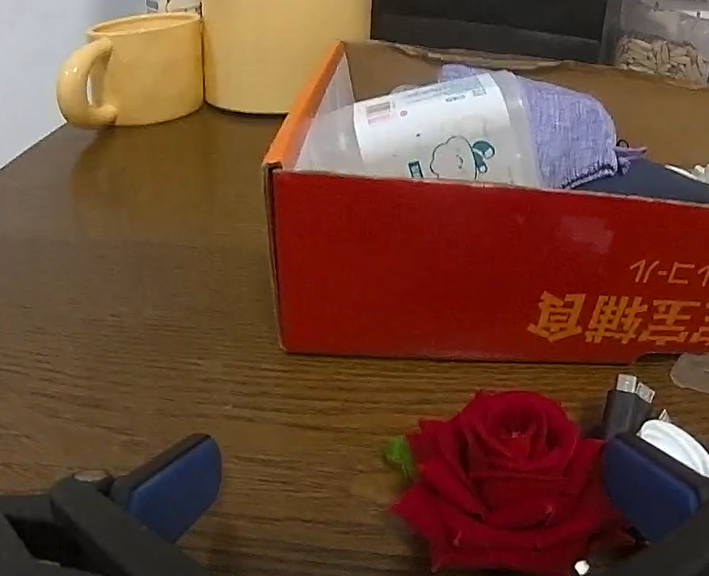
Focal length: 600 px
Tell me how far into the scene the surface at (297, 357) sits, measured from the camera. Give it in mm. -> 217
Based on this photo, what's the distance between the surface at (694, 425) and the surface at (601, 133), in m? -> 0.153
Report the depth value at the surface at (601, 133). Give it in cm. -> 27.2
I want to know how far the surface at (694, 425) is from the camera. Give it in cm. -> 18.4
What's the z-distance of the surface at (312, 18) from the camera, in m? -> 0.418
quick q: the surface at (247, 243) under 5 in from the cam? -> no
